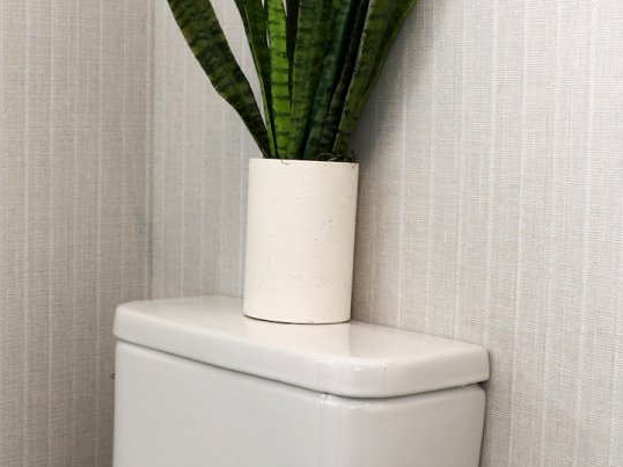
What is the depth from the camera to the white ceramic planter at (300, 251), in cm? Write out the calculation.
Edges: (300, 160), (300, 325)
Actual size parallel to the image plane ≈ 15.5 cm
Apparent size = 325 − 160 = 165 px
Focal length ≈ 1230 px
Depth = focal length × actual size ÷ apparent size = 1230 × 15.5 ÷ 165 = 115.5 cm
